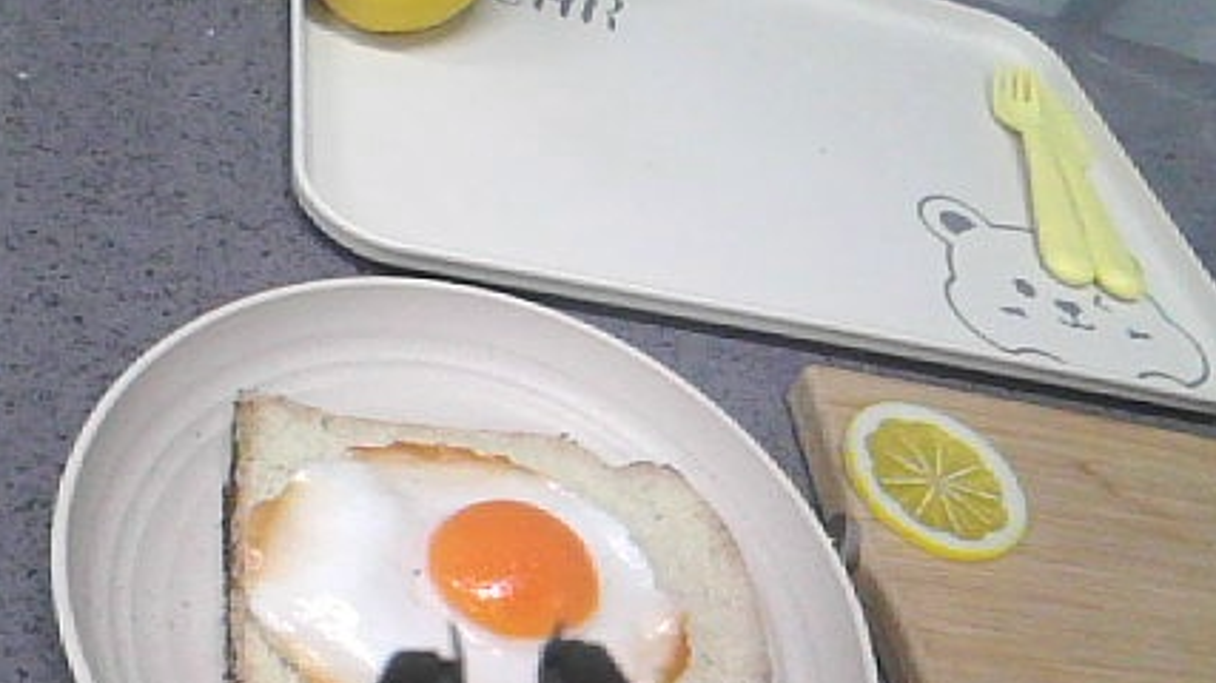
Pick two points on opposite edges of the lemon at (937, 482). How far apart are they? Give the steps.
Physical span: about 5.7 cm
Endpoints: (853, 422), (1017, 539)
Apparent span = sqrt((1017 - 853)^2 + (539 - 422)^2) = 201 px
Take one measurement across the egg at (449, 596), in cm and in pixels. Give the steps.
Physical span: about 10.7 cm
Endpoints: (242, 534), (681, 667)
Apparent span = sqrt((681 - 242)^2 + (667 - 534)^2) = 459 px
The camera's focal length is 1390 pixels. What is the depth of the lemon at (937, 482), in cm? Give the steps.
Depth = focal length * physical span / apparent span = 1390 * 5.7 / 201 = 39.4 cm
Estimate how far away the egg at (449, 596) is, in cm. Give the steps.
Depth = focal length * physical span / apparent span = 1390 * 10.7 / 459 = 32.4 cm
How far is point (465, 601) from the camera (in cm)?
31.8
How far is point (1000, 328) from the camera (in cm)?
51.0
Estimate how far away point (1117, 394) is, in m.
0.499
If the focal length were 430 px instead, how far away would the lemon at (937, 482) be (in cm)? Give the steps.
Depth = focal length * physical span / apparent span = 430 * 5.7 / 201 = 12.2 cm
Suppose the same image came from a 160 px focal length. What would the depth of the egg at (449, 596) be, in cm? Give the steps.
Depth = focal length * physical span / apparent span = 160 * 10.7 / 459 = 3.7 cm
